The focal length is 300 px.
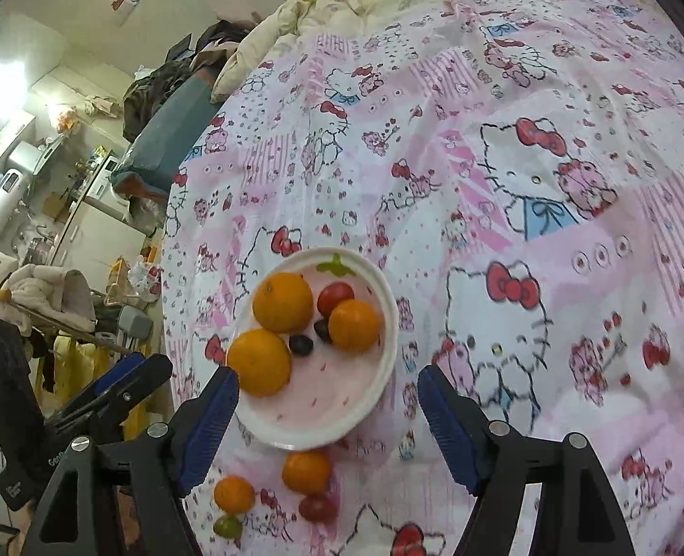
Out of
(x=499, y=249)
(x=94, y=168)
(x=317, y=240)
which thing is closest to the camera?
(x=499, y=249)

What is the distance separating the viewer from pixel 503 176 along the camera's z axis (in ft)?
0.76

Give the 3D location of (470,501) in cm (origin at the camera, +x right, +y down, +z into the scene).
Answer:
(9.3, 15.3, 14.8)

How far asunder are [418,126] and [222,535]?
1.638 ft

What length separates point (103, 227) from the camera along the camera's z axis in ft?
6.30

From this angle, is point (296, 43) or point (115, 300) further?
point (115, 300)

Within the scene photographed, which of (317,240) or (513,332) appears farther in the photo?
(317,240)

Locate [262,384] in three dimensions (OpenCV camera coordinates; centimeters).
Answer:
(-7.3, 9.9, 25.4)

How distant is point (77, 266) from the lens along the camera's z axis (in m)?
1.65

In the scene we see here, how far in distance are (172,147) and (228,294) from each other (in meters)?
0.37

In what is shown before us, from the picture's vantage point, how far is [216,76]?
68.3cm

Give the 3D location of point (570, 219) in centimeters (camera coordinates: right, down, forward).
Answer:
(18.3, -4.9, 18.1)

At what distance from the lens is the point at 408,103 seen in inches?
13.37

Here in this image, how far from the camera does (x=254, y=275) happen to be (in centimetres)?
36.6

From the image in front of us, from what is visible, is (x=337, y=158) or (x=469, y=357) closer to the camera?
(x=469, y=357)

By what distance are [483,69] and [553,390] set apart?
35.5cm

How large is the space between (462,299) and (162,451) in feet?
0.67

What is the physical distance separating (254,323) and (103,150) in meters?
3.08

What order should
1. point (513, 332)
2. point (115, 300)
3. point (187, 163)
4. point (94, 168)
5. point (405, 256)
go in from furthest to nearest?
point (94, 168), point (115, 300), point (187, 163), point (405, 256), point (513, 332)

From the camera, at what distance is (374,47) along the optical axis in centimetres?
45.9

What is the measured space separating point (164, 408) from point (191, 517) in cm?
130.0

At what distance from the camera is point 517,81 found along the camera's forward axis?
235 mm

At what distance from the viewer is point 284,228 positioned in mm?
370
